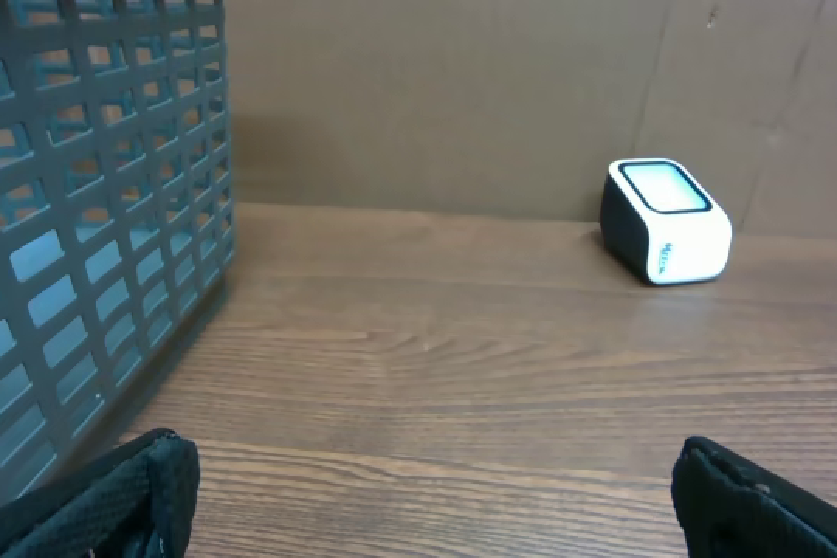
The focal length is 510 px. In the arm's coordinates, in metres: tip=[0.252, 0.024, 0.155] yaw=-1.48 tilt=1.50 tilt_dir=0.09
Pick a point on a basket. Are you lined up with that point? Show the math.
Basket: at (82, 200)
Spot straight below the gripper: below the picture
Offset right in the picture ≈ -0.161 m
Offset up in the picture ≈ 0.153 m
Picture right, in the arm's axes = (cos(yaw), sin(yaw)) = (cos(-1.48), sin(-1.48)) = (0.091, -0.996)
Picture up, in the arm's axes = (-sin(yaw), cos(yaw)) = (0.996, 0.091)
Move = offset right * picture right + offset up * picture up = -0.161 * (0.091, -0.996) + 0.153 * (0.996, 0.091) = (0.138, 0.174) m
New position = tip + move = (0.252, 0.024) + (0.138, 0.174) = (0.390, 0.198) m
Distance to move = sqrt(0.138^2 + 0.174^2) = 0.222 m
Lined up (within 0.02 m)? 0.222 >= 0.02, so no
